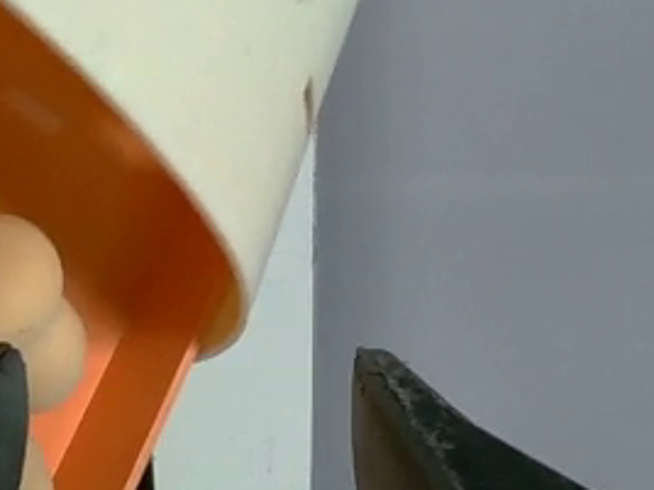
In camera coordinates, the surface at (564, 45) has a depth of 69.1 centimeters.
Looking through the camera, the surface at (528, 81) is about 70.5 centimeters away.
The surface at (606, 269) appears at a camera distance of 67.8 centimeters.
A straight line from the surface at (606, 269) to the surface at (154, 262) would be 47.6 centimeters long.
